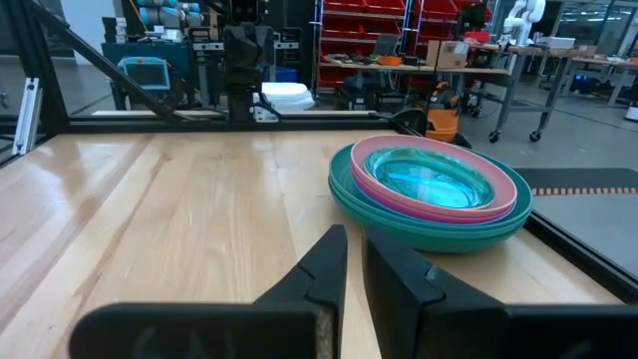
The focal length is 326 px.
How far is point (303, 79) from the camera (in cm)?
380.9
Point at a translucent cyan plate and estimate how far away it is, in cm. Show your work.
Pixel: (429, 180)
Endpoints: (366, 158), (493, 196)
Apparent span = sqrt((493 - 366)^2 + (196 - 158)^2) = 133 px
Actual span ≈ 15.7 cm
Distance = focal length * actual span / apparent span = 326 * 15.7 / 133 = 38.5 cm
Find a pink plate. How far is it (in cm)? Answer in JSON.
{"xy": [450, 211], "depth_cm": 31.5}
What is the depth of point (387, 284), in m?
0.078
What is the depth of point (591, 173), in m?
2.890
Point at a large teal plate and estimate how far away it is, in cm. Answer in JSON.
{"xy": [429, 235], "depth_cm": 32.1}
